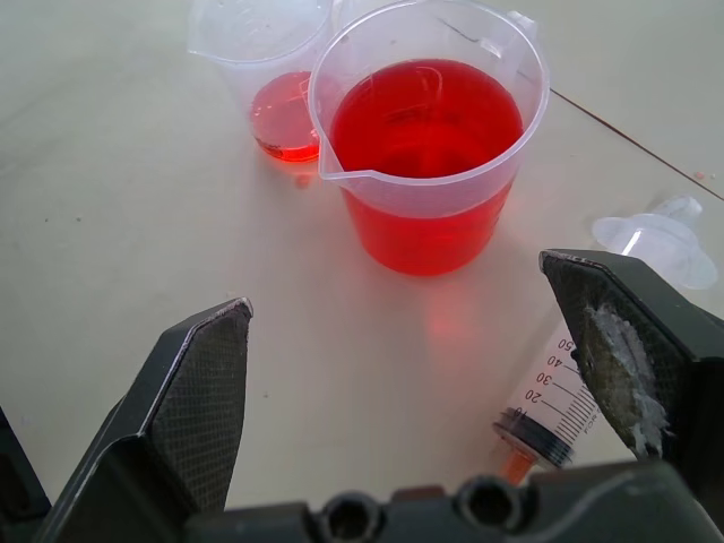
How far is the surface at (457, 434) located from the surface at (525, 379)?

4.1 centimeters.

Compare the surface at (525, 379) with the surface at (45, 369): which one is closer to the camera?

The surface at (525, 379).

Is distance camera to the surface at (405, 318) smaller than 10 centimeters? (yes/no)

No.

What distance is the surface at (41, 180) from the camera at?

28.8 centimeters.

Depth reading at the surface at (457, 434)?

20.5 centimeters.

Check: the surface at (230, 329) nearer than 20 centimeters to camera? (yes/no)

Yes.

